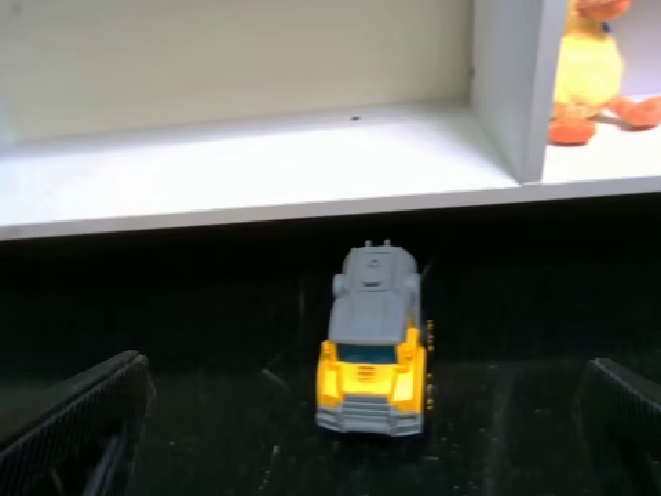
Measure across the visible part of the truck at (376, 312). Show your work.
True size ≈ 11.2 cm
Endpoints: (373, 432), (379, 245)
Apparent size = sqrt((379 - 373)^2 + (432 - 245)^2) = 187 px
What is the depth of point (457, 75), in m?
0.444
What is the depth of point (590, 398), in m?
0.093
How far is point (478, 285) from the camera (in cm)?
36.3
